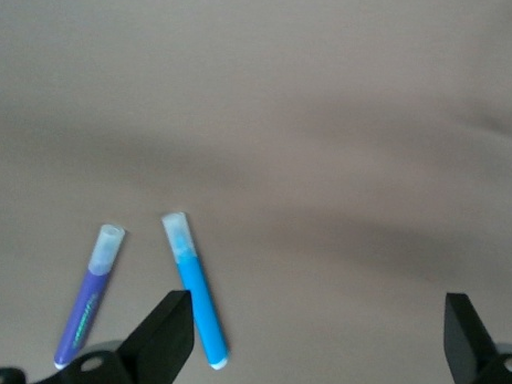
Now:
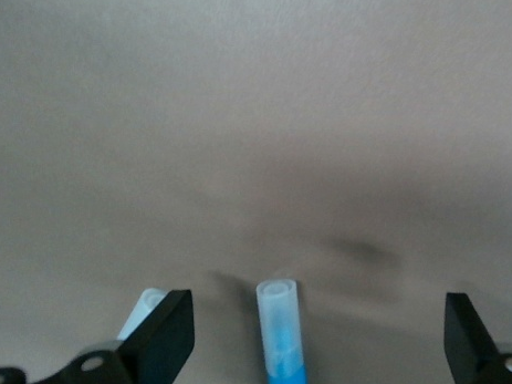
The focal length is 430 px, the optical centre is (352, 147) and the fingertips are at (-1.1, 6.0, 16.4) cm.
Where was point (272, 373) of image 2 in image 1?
[177, 260]
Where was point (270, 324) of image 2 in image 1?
[172, 234]
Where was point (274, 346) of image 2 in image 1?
[176, 246]
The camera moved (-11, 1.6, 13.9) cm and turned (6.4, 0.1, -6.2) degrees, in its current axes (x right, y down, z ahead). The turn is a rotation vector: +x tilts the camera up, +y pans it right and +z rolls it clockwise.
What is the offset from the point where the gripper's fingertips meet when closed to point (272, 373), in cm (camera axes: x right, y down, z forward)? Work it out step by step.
In image 1: (177, 260)
Lens distortion: small
With the camera's turn undone = (177, 260) rotated by (-6.4, -0.1, 6.2) degrees = (156, 292)
Parallax in x = 156 - 272 = -116 px
Pixels from centre = 156 - 352 = -196 px
Depth = (focal length * move right - pixels from centre * move ahead) / parallax = (430 * (-11) - (-196) * 13.9) / (-116) = (-4730 - (-2724.4)) / (-116) = -2005.6 / (-116) = 17.3 cm
Right of the camera = (x - centre x) * depth / focal length = (272 - 352) * 17.3 / 430 = -3.2 cm
Down from the camera = (y - centre y) * depth / focal length = (373 - 147) * 17.3 / 430 = 9.1 cm
From the fingertips = (right, down, depth) - fingertips = (-3.2, 9.1, 17.3) - (-1.1, 6.0, 16.4) = (-2.1, 3.1, 0.9) cm
Would closing now pinch that exact spot? no
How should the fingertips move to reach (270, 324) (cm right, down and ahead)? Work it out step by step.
In image 1: (172, 234)
Lens distortion: small
With the camera's turn undone = (172, 234) rotated by (-6.4, -0.1, 6.2) degrees = (155, 264)
Parallax in x = 155 - 270 = -115 px
Pixels from centre = 155 - 352 = -197 px
Depth = (focal length * move right - pixels from centre * move ahead) / parallax = (430 * (-11) - (-197) * 13.9) / (-115) = (-4730 - (-2738.3)) / (-115) = -1991.7 / (-115) = 17.3 cm
Right of the camera = (x - centre x) * depth / focal length = (270 - 352) * 17.3 / 430 = -3.3 cm
Down from the camera = (y - centre y) * depth / focal length = (324 - 147) * 17.3 / 430 = 7.1 cm
From the fingertips = (right, down, depth) - fingertips = (-3.3, 7.1, 17.3) - (-1.1, 6.0, 16.4) = (-2.2, 1.1, 0.9) cm
Would closing now pinch that exact spot? maybe
